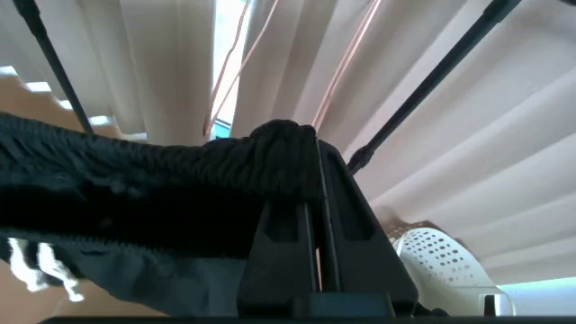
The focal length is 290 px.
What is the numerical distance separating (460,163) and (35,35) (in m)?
1.090

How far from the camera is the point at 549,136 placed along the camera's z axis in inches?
25.68

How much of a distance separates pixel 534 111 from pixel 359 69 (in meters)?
0.381

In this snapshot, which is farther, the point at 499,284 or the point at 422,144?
the point at 499,284

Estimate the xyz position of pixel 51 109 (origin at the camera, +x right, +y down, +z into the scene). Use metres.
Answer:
(-1.103, -0.251, 1.355)

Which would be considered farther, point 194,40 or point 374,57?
point 194,40

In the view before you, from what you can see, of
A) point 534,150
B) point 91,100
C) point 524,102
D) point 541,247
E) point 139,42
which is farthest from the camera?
point 91,100

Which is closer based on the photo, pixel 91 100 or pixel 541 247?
pixel 541 247

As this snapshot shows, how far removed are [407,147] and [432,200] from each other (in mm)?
260

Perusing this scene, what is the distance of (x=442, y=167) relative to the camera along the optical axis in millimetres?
862

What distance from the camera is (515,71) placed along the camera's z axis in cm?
57.1

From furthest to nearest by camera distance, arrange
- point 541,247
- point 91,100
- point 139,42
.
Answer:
point 91,100
point 541,247
point 139,42

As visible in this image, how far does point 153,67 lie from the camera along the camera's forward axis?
890 millimetres

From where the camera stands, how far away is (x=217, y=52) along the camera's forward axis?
764mm

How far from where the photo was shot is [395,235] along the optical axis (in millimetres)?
1257

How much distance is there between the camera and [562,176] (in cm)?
73.6

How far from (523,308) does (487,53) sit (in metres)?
1.175

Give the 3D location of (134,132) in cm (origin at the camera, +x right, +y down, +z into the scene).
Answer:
(-69.8, -13.8, 133.3)

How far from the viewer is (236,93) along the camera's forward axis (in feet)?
2.782

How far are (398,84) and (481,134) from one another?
0.250 meters

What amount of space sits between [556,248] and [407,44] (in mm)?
944

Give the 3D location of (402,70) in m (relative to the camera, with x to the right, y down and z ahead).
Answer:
(0.247, -0.198, 0.627)

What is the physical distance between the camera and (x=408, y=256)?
134.7cm
